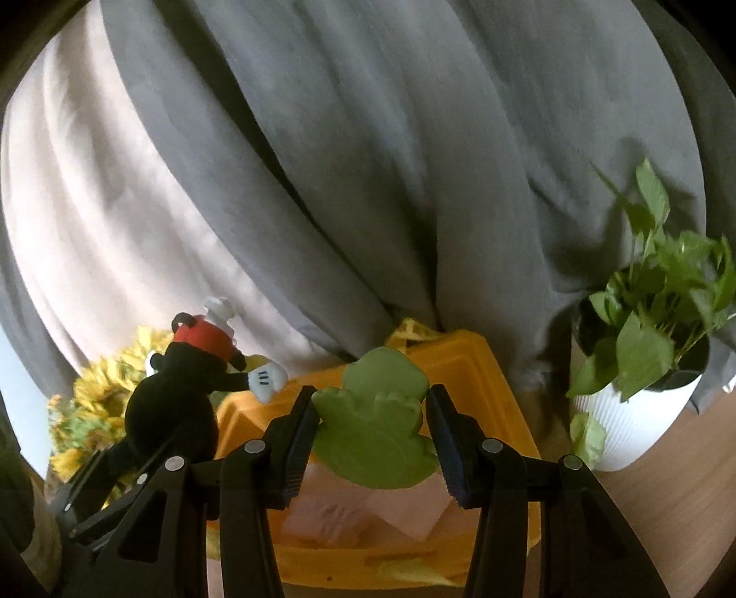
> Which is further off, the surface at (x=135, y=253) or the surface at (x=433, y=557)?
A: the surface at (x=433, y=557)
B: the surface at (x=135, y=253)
B
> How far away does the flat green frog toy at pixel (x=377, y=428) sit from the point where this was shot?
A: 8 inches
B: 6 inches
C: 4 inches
C
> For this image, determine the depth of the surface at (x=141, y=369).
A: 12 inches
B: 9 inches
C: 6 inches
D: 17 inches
B
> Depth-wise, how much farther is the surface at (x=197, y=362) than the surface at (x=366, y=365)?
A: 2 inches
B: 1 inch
B
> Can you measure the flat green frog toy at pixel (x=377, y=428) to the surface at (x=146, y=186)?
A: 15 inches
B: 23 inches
A
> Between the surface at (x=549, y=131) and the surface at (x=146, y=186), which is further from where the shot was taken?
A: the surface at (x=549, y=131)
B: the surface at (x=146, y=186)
B
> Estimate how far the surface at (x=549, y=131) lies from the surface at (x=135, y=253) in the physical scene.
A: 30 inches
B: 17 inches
B
